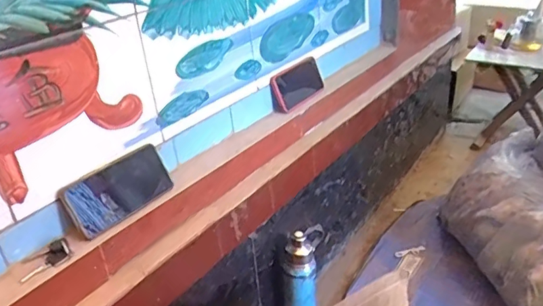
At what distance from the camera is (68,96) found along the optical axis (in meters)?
0.624

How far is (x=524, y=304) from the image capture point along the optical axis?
3.078ft

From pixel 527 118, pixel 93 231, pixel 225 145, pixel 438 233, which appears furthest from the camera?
pixel 527 118

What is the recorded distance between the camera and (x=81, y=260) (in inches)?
25.06

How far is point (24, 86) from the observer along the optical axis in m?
0.573

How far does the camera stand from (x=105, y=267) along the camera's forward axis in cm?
66.2

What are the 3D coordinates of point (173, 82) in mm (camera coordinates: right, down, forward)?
(-148, -107, 759)

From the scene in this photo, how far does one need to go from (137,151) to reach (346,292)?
2.316ft

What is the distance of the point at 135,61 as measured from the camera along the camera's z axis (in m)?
0.692

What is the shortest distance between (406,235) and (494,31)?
0.569 metres

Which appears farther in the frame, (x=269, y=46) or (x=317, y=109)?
(x=317, y=109)

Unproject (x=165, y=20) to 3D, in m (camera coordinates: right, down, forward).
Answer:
(-0.151, -0.188, 0.711)

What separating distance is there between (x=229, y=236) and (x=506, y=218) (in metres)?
0.634

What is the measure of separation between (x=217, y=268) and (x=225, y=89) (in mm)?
311

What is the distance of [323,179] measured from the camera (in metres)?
1.113

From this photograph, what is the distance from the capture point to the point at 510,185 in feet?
3.674

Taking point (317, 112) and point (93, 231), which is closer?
point (93, 231)

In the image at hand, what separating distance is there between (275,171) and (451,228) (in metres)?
0.552

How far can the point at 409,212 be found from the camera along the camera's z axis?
4.536 ft

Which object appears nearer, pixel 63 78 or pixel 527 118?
pixel 63 78

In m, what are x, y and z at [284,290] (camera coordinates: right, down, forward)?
(0.027, 0.278, 1.014)

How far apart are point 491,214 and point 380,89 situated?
37.0 centimetres

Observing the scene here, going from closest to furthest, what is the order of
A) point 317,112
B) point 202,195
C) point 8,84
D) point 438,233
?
1. point 8,84
2. point 202,195
3. point 317,112
4. point 438,233
